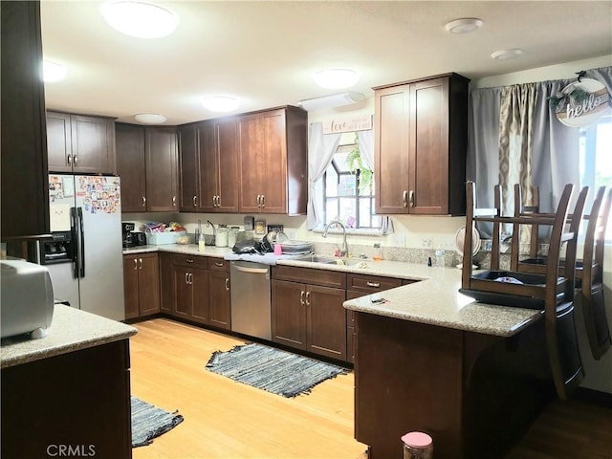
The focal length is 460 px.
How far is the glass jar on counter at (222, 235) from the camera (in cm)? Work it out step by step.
Endpoints: (221, 225), (221, 247)
True size: about 26.2 cm
Size in the image = 247 - 225 = 22 px
Depth = focal length * true size / size in the image = 460 * 26.2 / 22 = 547.8 cm
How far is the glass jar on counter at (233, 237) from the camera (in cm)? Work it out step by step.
Endpoints: (237, 226), (228, 247)
True size: about 27.1 cm
Size in the image = sqrt((237 - 228)^2 + (247 - 226)^2) = 23 px
Depth = focal length * true size / size in the image = 460 * 27.1 / 23 = 542.0 cm
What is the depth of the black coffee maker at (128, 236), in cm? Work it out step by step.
Endpoints: (128, 221), (128, 247)
True size: about 31.6 cm
Size in the image = 247 - 221 = 26 px
Depth = focal length * true size / size in the image = 460 * 31.6 / 26 = 559.1 cm
